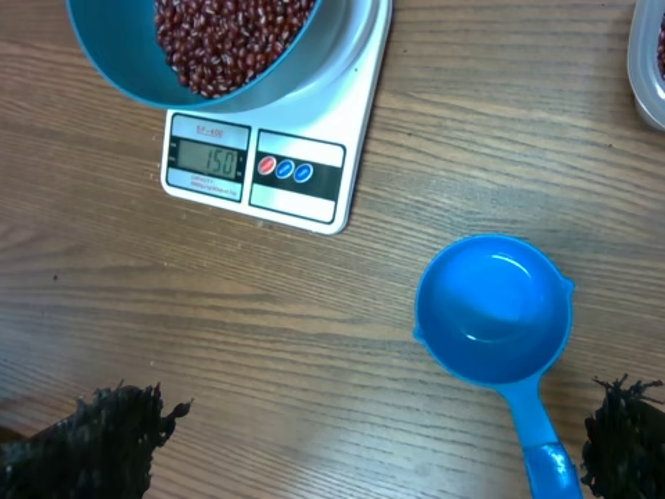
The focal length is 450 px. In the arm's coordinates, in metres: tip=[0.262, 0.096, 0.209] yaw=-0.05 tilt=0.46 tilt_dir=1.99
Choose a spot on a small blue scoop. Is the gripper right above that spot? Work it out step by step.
Small blue scoop: pixel (493, 298)
Spot straight below the gripper: (449, 297)
Error right in the picture ≈ 0.027 m
Error up in the picture ≈ -0.002 m
Picture right, in the arm's axes = (cos(yaw), sin(yaw)) = (cos(-0.05), sin(-0.05)) = (0.999, -0.050)
Picture up, in the arm's axes = (-sin(yaw), cos(yaw)) = (0.050, 0.999)
Move = error right × picture right + error up × picture up = 0.027 × (0.999, -0.050) + (-0.002) × (0.050, 0.999) = (0.027, -0.003) m
New position = tip + move = (0.262, 0.096) + (0.027, -0.003) = (0.289, 0.093) m
Length of the move = √(0.027² + (-0.003)²) = 0.027 m
Lined up (within 0.02 m)? 0.027 ≥ 0.02, so no
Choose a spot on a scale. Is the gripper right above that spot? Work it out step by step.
Scale: pixel (263, 161)
Spot straight below the gripper: (449, 297)
Error right in the picture ≈ -0.135 m
Error up in the picture ≈ 0.091 m
Picture right, in the arm's axes = (cos(yaw), sin(yaw)) = (cos(-0.05), sin(-0.05)) = (0.999, -0.050)
Picture up, in the arm's axes = (-sin(yaw), cos(yaw)) = (0.050, 0.999)
Move = error right × picture right + error up × picture up = -0.135 × (0.999, -0.050) + 0.091 × (0.050, 0.999) = (-0.130, 0.098) m
New position = tip + move = (0.262, 0.096) + (-0.130, 0.098) = (0.132, 0.194) m
Length of the move = √((-0.130)² + 0.098²) = 0.163 m
Lined up (within 0.02 m)? 0.163 ≥ 0.02, so no
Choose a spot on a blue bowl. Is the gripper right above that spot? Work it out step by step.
Blue bowl: pixel (112, 22)
Spot straight below the gripper: (449, 297)
Error right in the picture ≈ -0.208 m
Error up in the picture ≈ 0.171 m
Picture right, in the arm's axes = (cos(yaw), sin(yaw)) = (cos(-0.05), sin(-0.05)) = (0.999, -0.050)
Picture up, in the arm's axes = (-sin(yaw), cos(yaw)) = (0.050, 0.999)
Move = error right × picture right + error up × picture up = -0.208 × (0.999, -0.050) + 0.171 × (0.050, 0.999) = (-0.199, 0.181) m
New position = tip + move = (0.262, 0.096) + (-0.199, 0.181) = (0.063, 0.277) m
Length of the move = √((-0.199)² + 0.181²) = 0.269 m
Lined up (within 0.02 m)? 0.269 ≥ 0.02, so no
